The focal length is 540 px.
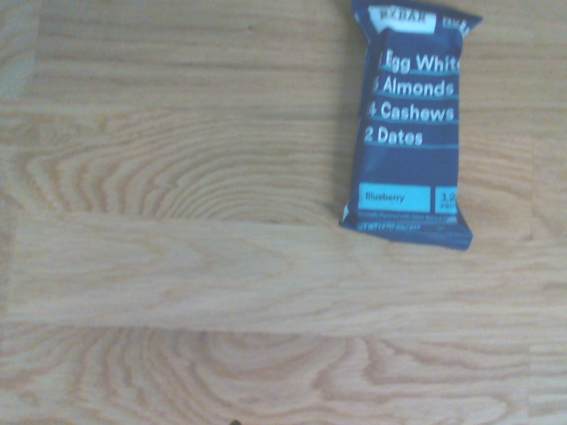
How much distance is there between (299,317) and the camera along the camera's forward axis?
253 mm

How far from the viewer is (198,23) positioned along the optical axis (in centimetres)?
26.1

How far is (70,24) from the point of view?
10.05 inches

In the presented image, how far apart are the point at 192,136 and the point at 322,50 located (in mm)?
77

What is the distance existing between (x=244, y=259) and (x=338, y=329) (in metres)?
0.055

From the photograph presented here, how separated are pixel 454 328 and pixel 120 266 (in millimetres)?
160

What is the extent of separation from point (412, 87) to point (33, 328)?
0.667ft

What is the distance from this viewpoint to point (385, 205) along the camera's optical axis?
0.796 feet

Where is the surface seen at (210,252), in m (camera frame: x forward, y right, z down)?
(0.252, -0.034, 0.018)

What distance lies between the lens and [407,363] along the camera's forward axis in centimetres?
25.6

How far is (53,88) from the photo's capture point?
252 mm

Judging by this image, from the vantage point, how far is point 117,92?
0.835 ft

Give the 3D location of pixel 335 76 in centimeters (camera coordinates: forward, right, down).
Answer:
(26.4, 2.6, -6.8)

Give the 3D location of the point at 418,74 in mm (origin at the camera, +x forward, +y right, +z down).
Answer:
(248, 62, -64)

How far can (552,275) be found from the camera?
266 millimetres

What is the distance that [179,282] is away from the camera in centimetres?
24.9

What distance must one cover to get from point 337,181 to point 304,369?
0.091 metres

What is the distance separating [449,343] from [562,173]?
102 millimetres
